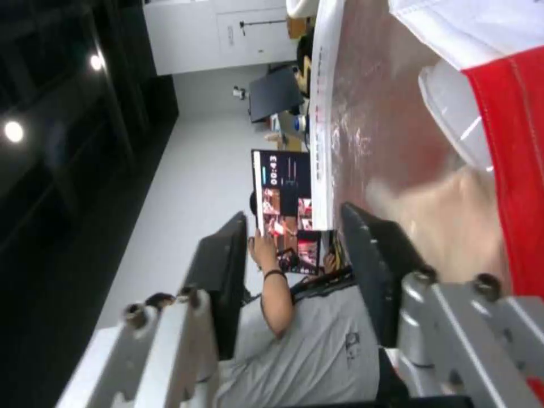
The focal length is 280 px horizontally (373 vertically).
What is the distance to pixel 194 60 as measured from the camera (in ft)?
15.08

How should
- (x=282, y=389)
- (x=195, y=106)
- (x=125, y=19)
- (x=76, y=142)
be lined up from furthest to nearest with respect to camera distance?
(x=195, y=106) > (x=125, y=19) > (x=76, y=142) > (x=282, y=389)

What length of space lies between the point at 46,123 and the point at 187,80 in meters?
2.33

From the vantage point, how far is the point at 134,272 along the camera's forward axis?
303.4cm

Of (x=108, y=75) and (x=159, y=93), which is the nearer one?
(x=108, y=75)

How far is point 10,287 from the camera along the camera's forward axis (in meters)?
2.60

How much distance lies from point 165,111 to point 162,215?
2.12 metres

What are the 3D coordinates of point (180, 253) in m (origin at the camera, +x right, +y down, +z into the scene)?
(-1.078, 0.407, 3.204)

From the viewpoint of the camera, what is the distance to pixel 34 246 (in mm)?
2863

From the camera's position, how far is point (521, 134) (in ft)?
0.42

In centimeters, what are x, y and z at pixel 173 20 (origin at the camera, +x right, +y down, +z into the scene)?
(-156.6, -222.4, 430.0)

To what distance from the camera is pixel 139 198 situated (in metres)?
3.73

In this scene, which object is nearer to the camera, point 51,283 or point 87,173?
point 51,283

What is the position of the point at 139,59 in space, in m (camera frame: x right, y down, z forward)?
(-2.229, -1.854, 4.531)

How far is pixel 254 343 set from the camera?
0.81m

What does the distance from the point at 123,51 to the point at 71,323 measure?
2961mm

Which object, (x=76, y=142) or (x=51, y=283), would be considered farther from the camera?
(x=76, y=142)

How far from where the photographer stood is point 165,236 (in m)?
3.36

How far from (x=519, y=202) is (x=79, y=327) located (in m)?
3.22

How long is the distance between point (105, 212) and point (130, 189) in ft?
1.38

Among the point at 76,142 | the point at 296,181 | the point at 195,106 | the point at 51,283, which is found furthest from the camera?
the point at 195,106

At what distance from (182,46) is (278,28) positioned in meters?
1.59

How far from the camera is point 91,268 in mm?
2988
